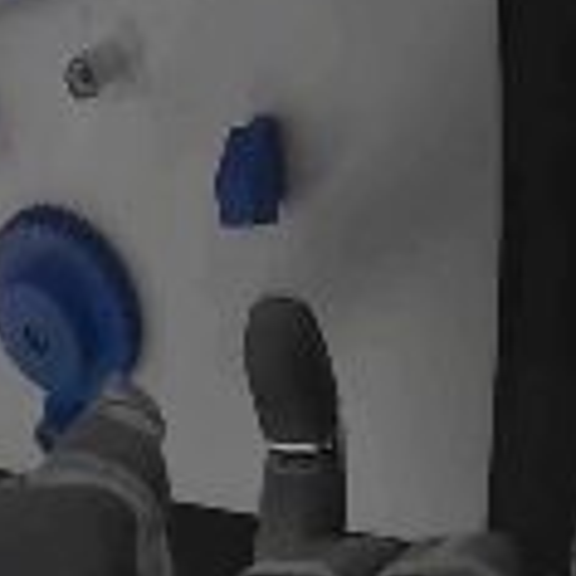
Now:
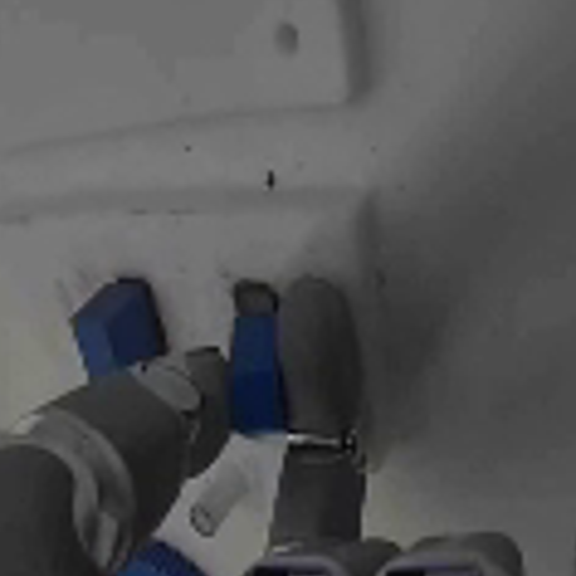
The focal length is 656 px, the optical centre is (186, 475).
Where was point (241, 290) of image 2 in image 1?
out of view
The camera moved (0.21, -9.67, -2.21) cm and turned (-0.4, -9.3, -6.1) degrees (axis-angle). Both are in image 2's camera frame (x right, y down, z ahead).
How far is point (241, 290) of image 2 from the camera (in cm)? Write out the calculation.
Match in image 1: out of view, so can't triangulate
Estimated depth: about 13.7 cm
